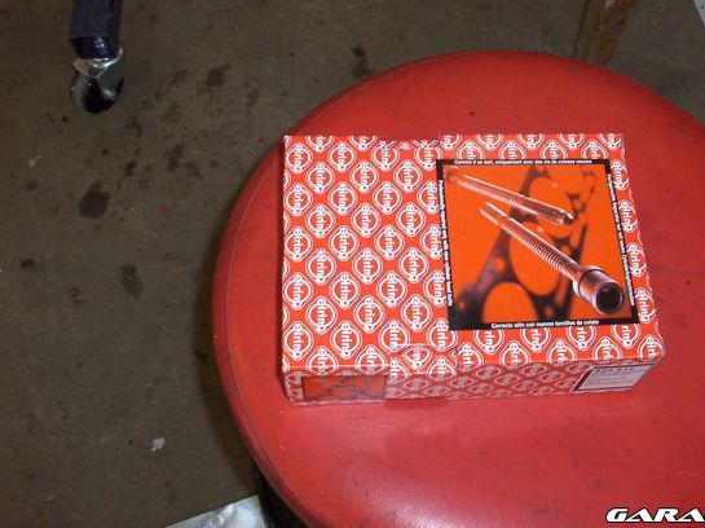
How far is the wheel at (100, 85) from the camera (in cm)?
89.5
